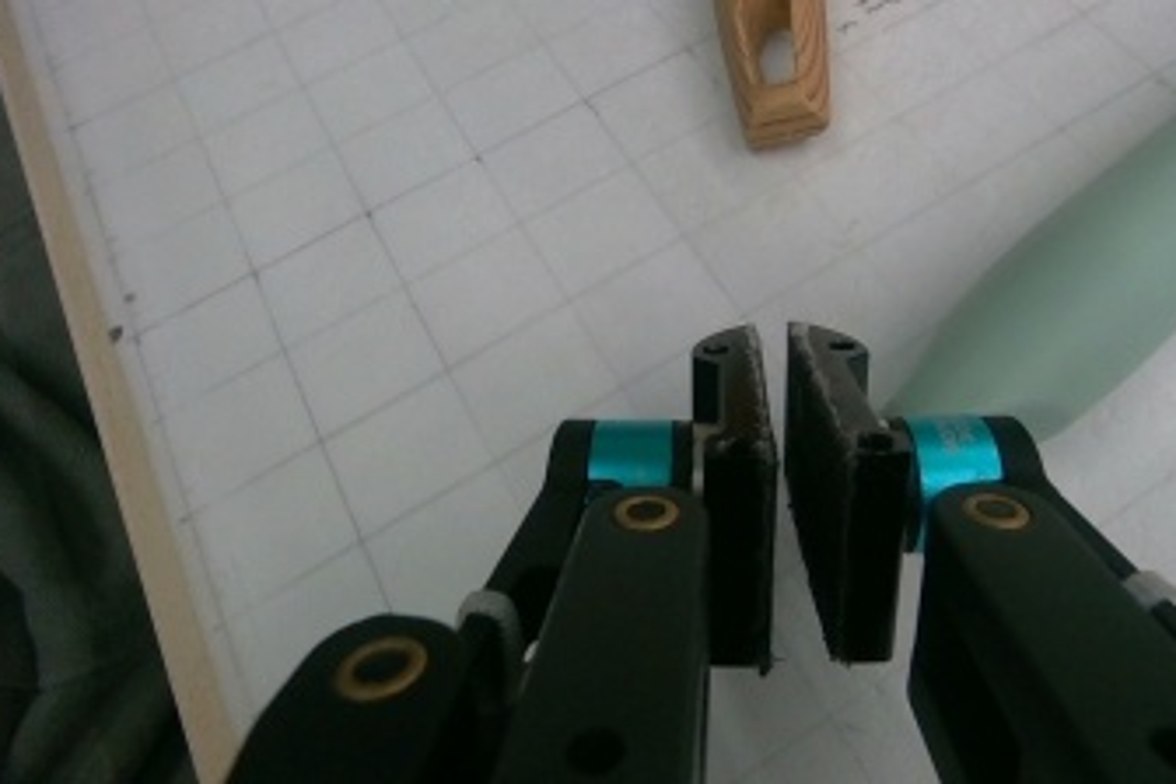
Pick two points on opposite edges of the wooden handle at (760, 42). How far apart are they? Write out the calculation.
True span: about 1.9 cm
Edges: (721, 47), (825, 36)
Apparent span = sqrt((825 - 721)^2 + (47 - 36)^2) = 105 px
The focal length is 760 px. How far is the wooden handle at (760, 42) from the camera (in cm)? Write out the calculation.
Distance = focal length * true span / apparent span = 760 * 1.9 / 105 = 13.8 cm
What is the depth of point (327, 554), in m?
0.119
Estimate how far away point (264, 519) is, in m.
0.122
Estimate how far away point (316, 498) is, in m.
0.123
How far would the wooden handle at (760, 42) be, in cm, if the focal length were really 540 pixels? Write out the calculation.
Distance = focal length * true span / apparent span = 540 * 1.9 / 105 = 9.8 cm
